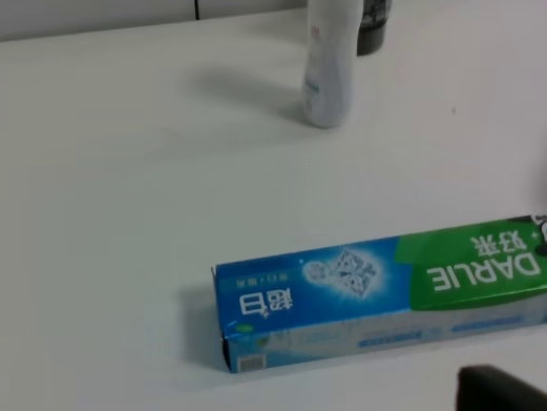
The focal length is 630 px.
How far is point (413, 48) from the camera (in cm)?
60.9
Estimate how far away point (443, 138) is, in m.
0.524
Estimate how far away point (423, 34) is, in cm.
62.3
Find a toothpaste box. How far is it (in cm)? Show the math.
Position in the image: (379, 305)
Edges: (377, 239), (394, 346)
Size in pixels = sqrt((394 - 377)**2 + (346 - 239)**2) = 108 px
Real size ~ 6.6 cm
Distance = focal length * real size / size in pixels = 630 * 6.6 / 108 = 38.5 cm
